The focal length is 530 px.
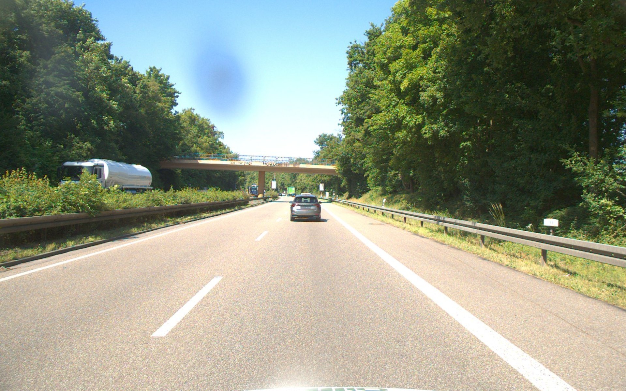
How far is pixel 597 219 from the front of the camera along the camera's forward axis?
15.3 m

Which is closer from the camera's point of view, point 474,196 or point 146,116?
point 474,196

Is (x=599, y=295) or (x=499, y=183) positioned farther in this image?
(x=499, y=183)

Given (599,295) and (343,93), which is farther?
(343,93)

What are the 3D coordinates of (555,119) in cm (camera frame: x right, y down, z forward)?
(760, -224, 1686)

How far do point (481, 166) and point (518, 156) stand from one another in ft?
12.9

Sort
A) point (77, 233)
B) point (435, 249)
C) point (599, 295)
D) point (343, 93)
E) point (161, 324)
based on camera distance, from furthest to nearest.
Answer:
1. point (343, 93)
2. point (77, 233)
3. point (435, 249)
4. point (599, 295)
5. point (161, 324)

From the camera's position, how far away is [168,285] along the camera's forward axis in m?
8.81

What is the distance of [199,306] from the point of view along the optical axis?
7.13m

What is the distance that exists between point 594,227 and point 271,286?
10504 mm

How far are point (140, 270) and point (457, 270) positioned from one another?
6373 millimetres

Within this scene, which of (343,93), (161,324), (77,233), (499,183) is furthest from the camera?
(343,93)

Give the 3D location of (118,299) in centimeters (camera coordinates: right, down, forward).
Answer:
(-290, 148, 765)

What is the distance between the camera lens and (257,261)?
1204 cm

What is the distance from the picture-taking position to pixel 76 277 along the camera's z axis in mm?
9477

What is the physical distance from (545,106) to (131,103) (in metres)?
66.0

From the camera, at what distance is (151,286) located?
8.71 m

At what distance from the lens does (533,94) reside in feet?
57.3

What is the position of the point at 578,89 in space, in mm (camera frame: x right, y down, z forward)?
(7961, -3002, 16098)

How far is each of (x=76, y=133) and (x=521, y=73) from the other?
52.7m

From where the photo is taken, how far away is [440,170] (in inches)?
1225

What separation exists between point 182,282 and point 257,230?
12971mm

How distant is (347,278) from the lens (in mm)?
9831
